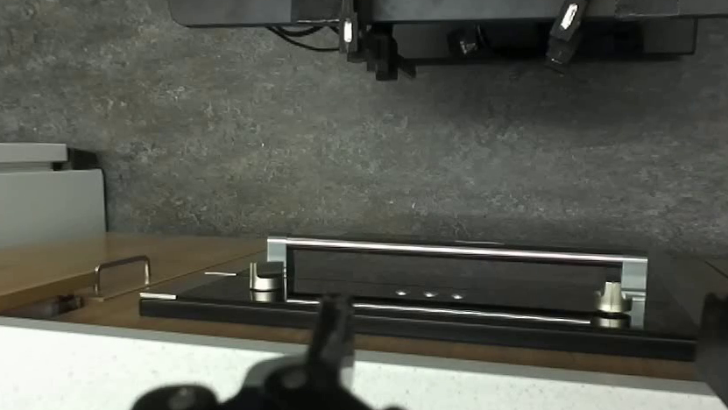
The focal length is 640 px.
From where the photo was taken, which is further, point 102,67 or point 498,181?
point 102,67

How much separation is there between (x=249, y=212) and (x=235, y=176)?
9.0 cm

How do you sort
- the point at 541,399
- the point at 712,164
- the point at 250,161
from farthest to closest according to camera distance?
the point at 250,161 > the point at 712,164 > the point at 541,399

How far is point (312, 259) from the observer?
83.8 cm

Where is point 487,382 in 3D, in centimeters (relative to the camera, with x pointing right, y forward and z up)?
(8.6, 43.8, -12.3)

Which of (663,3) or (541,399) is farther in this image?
(663,3)

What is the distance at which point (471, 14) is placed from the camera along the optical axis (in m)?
0.57

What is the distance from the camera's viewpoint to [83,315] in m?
0.73

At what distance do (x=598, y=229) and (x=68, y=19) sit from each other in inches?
52.91

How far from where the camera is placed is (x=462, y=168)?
1.35 metres

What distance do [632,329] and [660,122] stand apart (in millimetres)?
782

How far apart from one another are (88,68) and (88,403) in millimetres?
1272

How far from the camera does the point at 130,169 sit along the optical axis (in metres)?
1.62

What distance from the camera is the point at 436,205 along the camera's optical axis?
1372mm

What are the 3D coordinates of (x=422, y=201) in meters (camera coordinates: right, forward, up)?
(0.127, 1.383, 0.006)

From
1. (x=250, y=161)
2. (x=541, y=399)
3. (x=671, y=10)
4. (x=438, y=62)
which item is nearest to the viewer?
(x=541, y=399)

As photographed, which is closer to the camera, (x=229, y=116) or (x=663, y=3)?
(x=663, y=3)

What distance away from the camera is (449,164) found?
1.36 m

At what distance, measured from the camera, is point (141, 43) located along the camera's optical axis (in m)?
1.58

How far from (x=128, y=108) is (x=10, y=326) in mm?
1120

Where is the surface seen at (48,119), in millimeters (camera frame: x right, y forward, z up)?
(-793, 1680, 214)

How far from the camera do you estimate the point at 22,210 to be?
141.3 centimetres

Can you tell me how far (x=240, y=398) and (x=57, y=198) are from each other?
5.040 feet
